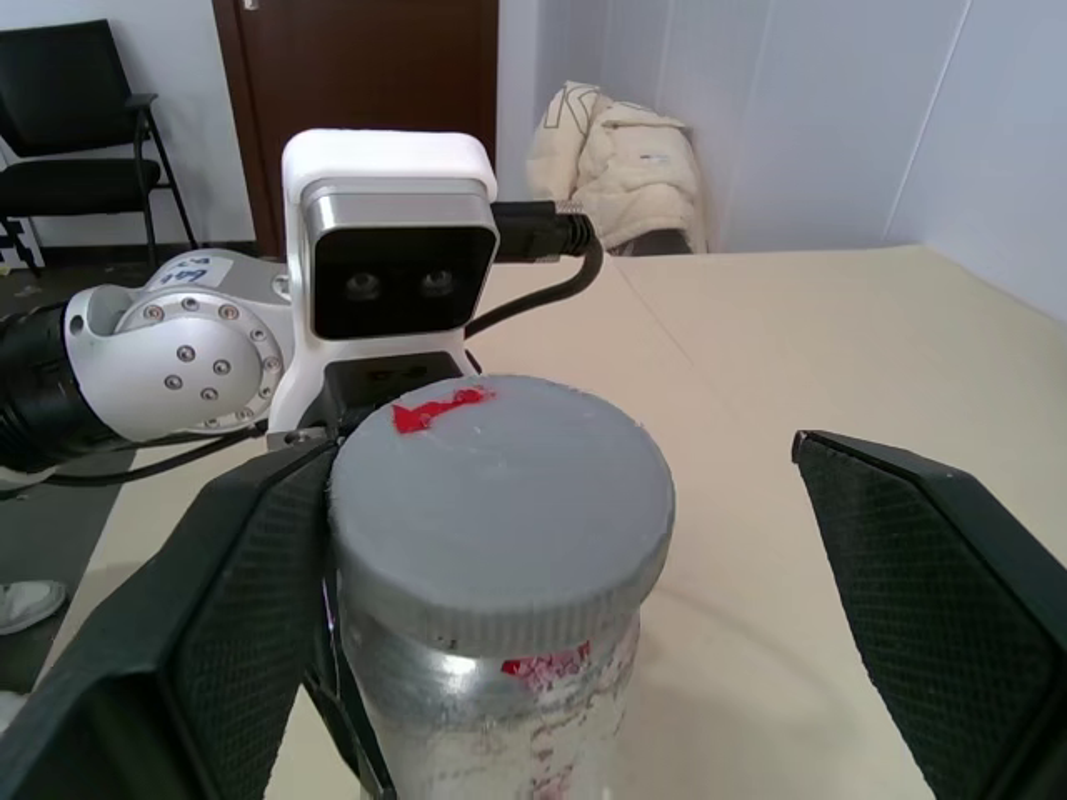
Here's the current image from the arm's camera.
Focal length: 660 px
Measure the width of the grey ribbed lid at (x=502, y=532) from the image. 4.4 cm.
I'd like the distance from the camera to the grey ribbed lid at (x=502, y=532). 8.3 cm.
